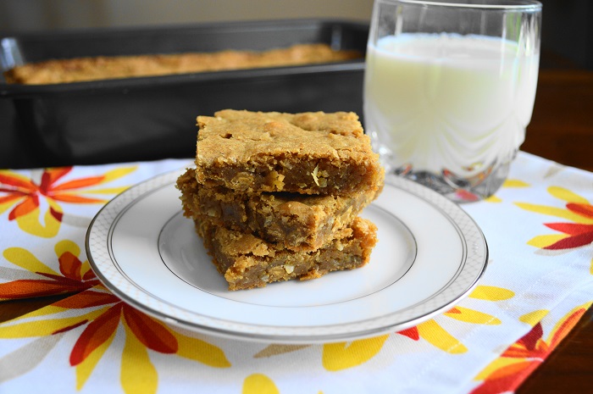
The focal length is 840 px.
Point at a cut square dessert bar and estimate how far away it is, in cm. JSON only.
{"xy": [274, 213], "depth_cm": 32.9}
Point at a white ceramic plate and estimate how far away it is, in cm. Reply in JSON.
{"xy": [290, 308], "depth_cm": 30.6}
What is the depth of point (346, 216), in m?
0.343
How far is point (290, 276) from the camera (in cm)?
33.5
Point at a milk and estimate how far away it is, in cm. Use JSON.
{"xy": [447, 101], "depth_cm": 40.5}
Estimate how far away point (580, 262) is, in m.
0.356
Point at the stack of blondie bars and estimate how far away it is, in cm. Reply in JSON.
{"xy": [282, 194], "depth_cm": 34.1}
